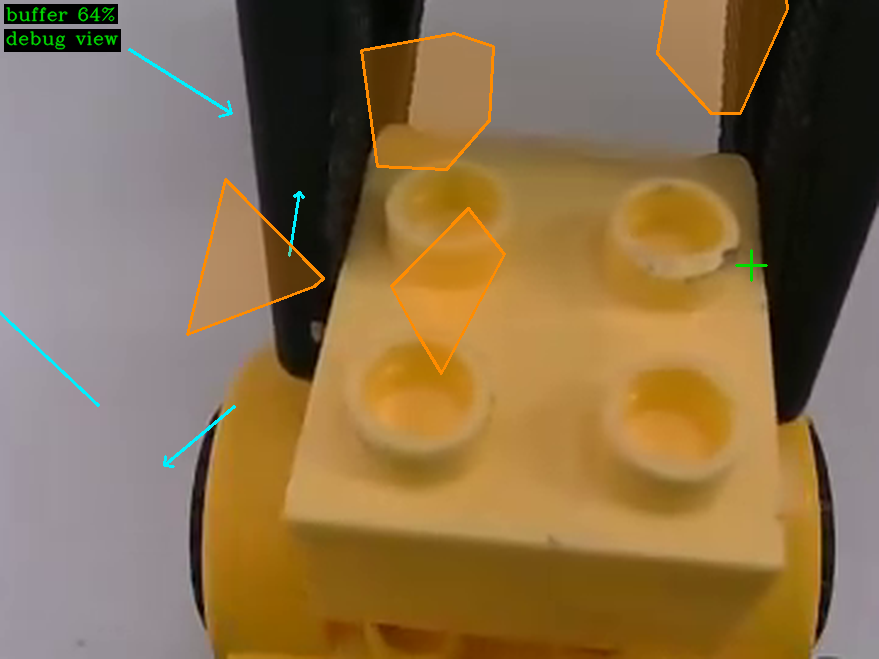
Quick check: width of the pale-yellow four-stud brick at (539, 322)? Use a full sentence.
The pale-yellow four-stud brick at (539, 322) is approximately 3.3 cm in width.
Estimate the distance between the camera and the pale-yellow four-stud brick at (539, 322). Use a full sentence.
The pale-yellow four-stud brick at (539, 322) sits 7.3 cm from the camera.
